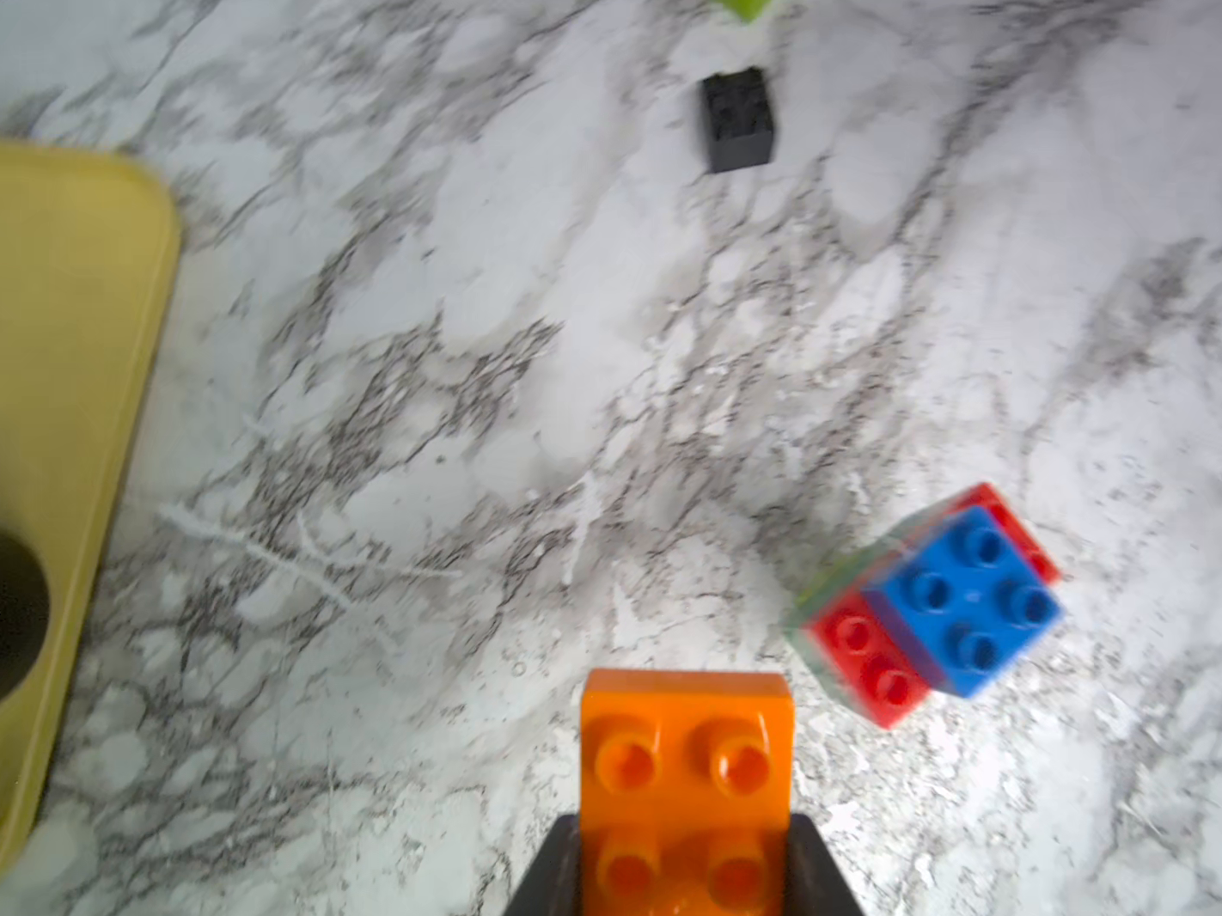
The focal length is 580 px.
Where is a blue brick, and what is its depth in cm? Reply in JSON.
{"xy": [960, 603], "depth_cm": 13.1}
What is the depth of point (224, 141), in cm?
26.3
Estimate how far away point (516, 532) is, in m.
0.24
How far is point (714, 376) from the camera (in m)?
0.25
